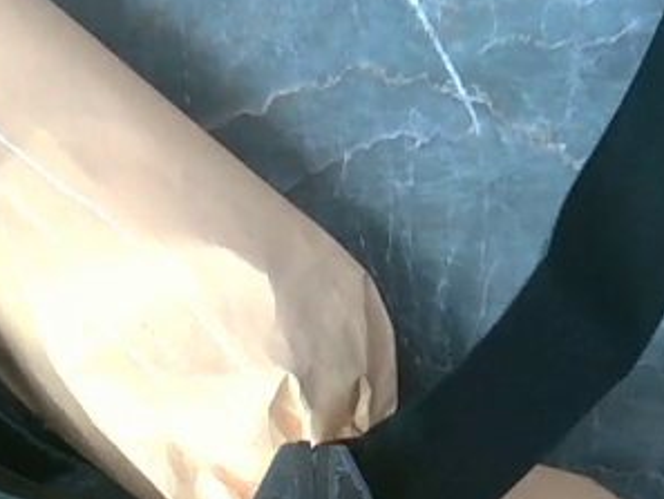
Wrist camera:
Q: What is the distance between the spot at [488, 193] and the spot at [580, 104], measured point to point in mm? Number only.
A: 28
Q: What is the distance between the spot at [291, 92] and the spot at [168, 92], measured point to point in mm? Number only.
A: 54
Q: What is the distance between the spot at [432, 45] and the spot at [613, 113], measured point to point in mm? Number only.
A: 47
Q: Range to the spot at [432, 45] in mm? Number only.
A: 200
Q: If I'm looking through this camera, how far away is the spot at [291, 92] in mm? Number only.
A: 234
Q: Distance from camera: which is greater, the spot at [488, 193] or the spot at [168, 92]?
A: spot at [168, 92]
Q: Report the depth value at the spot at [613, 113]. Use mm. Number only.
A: 171
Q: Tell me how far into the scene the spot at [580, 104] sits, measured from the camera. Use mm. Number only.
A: 176
